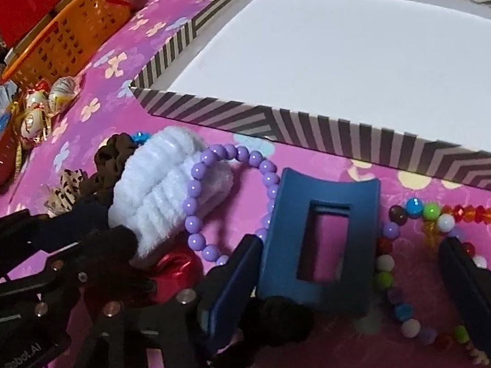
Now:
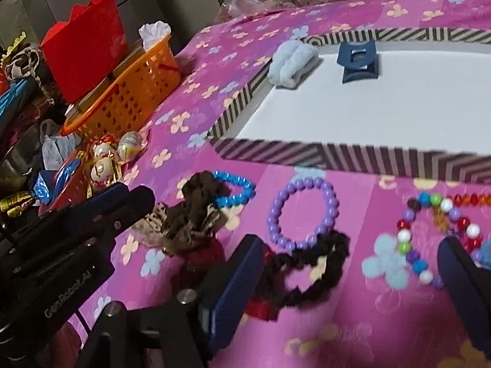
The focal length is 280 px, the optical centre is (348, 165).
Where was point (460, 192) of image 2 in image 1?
[462, 201]
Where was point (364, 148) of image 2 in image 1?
[334, 122]
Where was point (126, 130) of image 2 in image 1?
[63, 74]
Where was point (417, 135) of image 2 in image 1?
[405, 108]
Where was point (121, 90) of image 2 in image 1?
[61, 28]
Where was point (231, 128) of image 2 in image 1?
[164, 75]
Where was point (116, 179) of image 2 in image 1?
[46, 134]
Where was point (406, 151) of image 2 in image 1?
[398, 136]
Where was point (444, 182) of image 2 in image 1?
[440, 182]
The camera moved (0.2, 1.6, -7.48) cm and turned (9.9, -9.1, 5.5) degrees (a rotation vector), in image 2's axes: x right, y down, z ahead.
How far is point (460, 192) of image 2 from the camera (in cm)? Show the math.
Same point in image 1: (462, 201)
Lens distortion: too large to triangulate
Estimated depth ≈ 21.0 cm
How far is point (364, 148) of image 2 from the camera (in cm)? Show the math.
Same point in image 1: (334, 122)
Lens distortion: small
Without the rotation = (334, 122) rotated by (-9.9, 9.1, -5.5) degrees = (377, 170)
Shift in y = 170 − 148 = 22 px
Pixels from centre = 170 − 165 = 5 px
Depth = (focal length × move down − pixels from centre × move ahead) ÷ shift = (280 × 1.6 − 5 × (-7.48)) ÷ 22 = (448 − (-37.4)) ÷ 22 = 485.4 ÷ 22 = 22.1 cm
